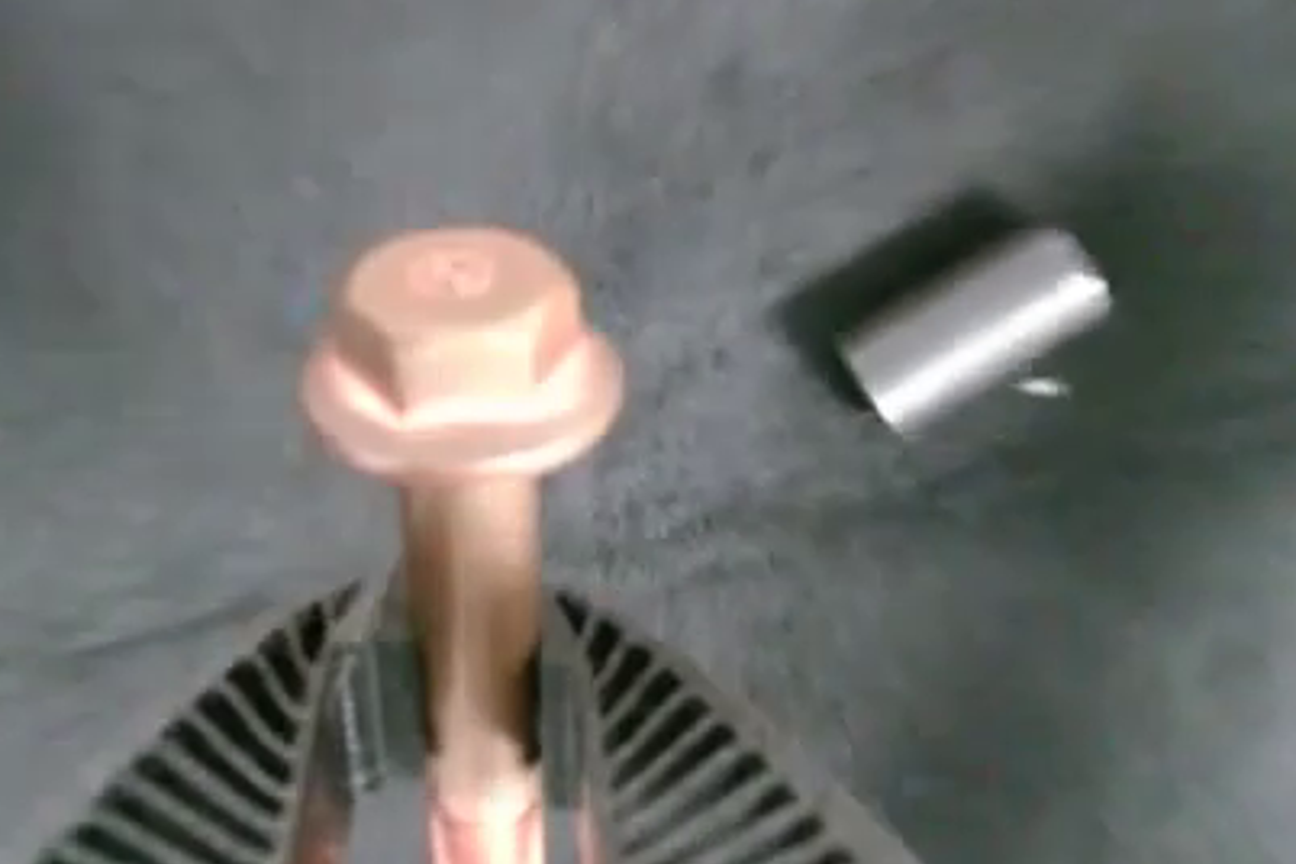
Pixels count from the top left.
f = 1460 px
> After a horizontal flip of the picture, which one should I tell a viewer is the rightmost, the copper bolt at column 459, row 382 or the loose black sleeve at column 965, row 320?
A. the copper bolt B. the loose black sleeve
A.
> In a depth map coloured red for near and blue for far, would the loose black sleeve at column 965, row 320 be redder than the copper bolt at column 459, row 382?
A. yes B. no
B.
> If the loose black sleeve at column 965, row 320 and the copper bolt at column 459, row 382 were packed in a box in reverse order from how the photo shows them, which side would the loose black sleeve at column 965, row 320 be on, right or left?
A. right B. left
B.
